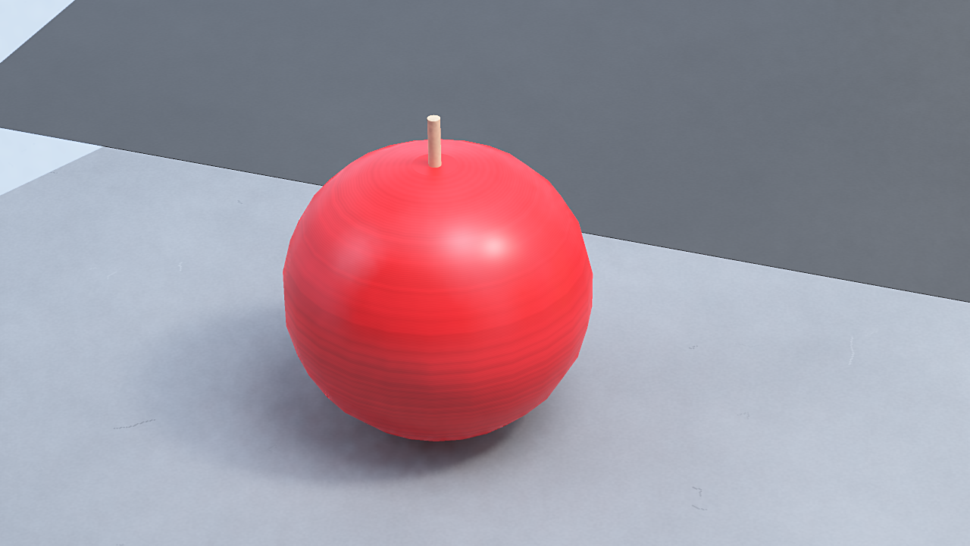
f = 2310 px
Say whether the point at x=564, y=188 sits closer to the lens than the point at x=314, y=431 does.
no

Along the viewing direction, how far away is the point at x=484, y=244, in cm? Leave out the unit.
43

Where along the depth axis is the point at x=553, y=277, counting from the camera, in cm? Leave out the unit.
44

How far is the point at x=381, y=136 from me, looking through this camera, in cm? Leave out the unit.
57

